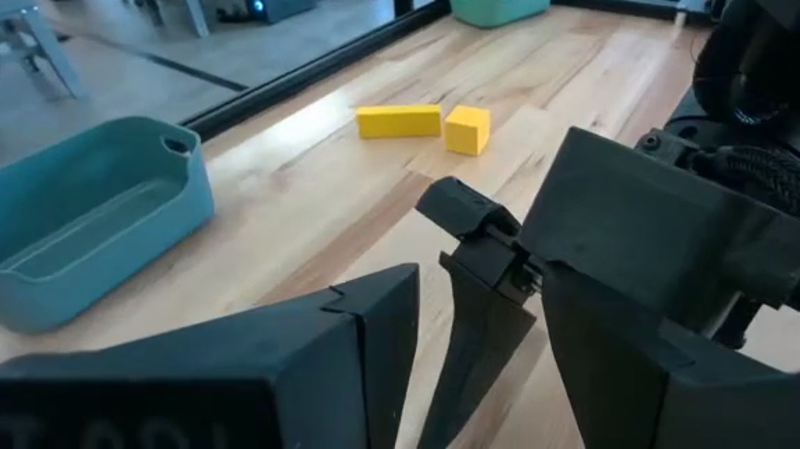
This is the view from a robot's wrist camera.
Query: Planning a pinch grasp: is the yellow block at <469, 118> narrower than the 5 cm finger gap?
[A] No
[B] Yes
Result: B
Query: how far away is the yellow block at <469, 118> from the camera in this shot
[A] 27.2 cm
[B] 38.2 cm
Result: B
